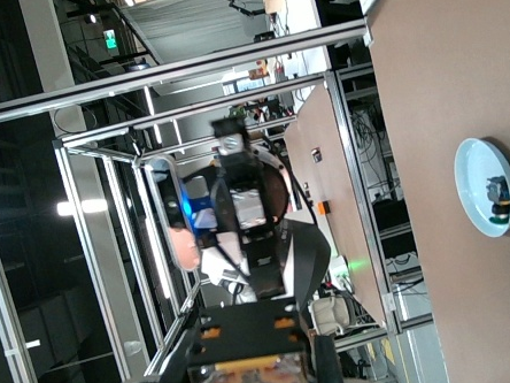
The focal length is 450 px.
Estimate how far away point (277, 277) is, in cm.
31.4
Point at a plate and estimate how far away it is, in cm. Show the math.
Location: (480, 161)
Edge pixels: (474, 138), (499, 236)
Apparent span = √((499 − 474)² + (236 − 138)²) = 101 px
True span ≈ 18.3 cm
Depth = focal length × true span ÷ apparent span = 450 × 18.3 ÷ 101 = 81.5 cm
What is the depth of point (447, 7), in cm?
80.8
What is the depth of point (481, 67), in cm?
74.9
